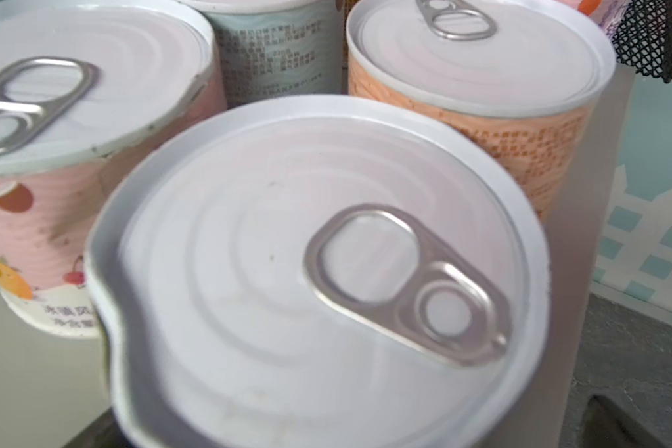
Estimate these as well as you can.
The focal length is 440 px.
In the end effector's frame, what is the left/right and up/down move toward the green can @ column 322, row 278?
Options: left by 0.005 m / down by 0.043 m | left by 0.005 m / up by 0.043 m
left by 0.005 m / up by 0.043 m

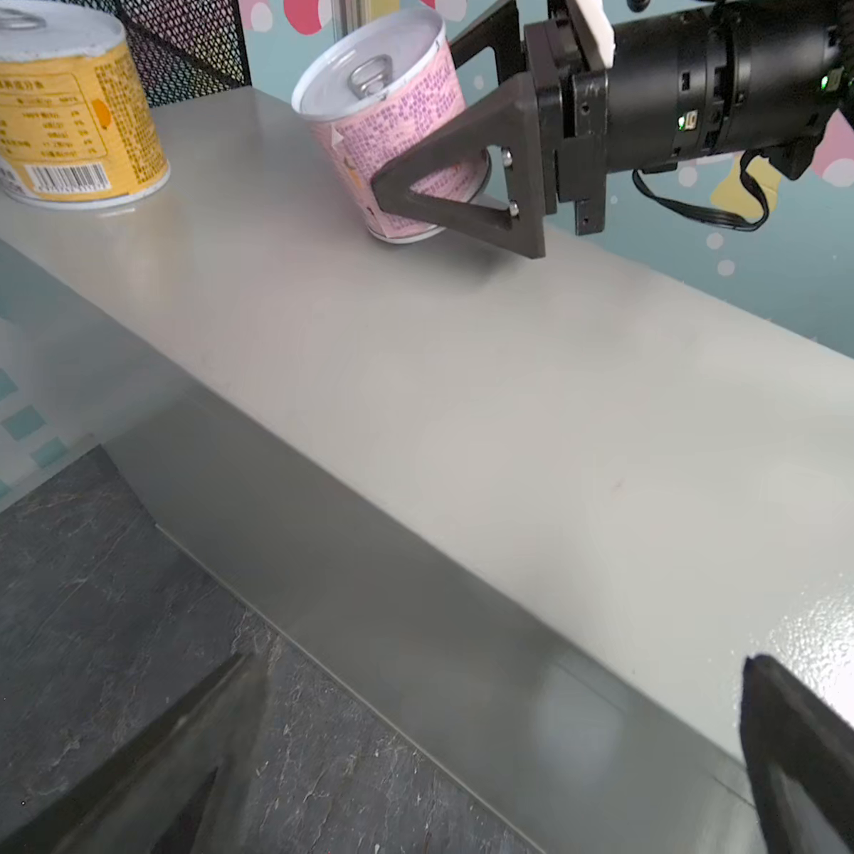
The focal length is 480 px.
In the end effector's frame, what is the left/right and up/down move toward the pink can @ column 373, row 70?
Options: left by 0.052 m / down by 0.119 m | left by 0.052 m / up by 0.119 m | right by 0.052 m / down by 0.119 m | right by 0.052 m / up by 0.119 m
left by 0.052 m / up by 0.119 m

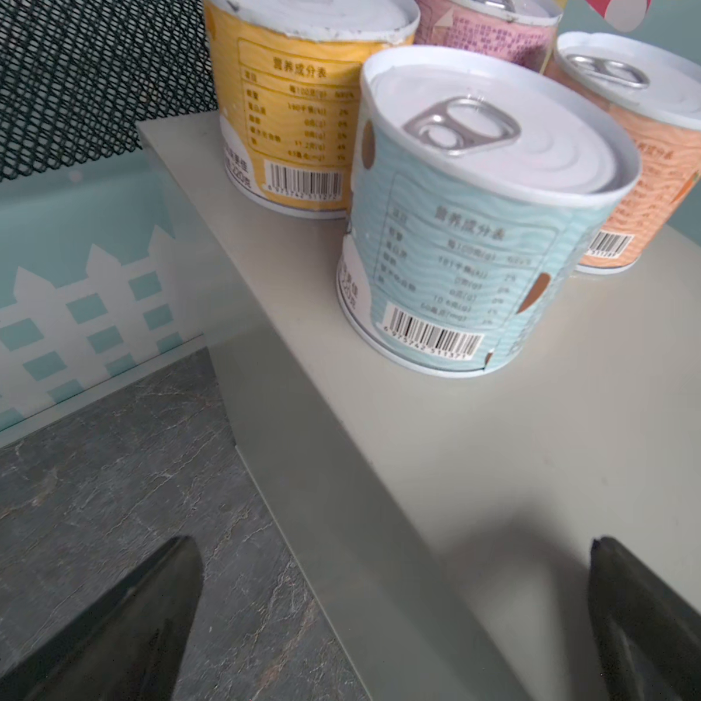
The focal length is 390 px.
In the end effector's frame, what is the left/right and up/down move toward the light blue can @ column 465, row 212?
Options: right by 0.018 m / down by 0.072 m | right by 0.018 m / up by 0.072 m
right by 0.018 m / up by 0.072 m

